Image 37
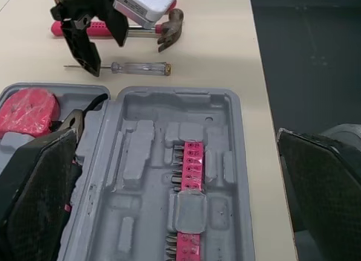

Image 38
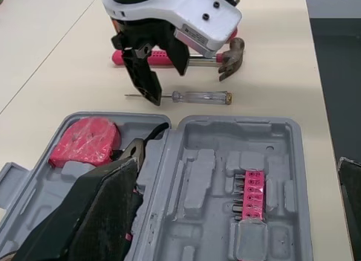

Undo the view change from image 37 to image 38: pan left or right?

Right

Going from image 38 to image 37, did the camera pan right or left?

Right

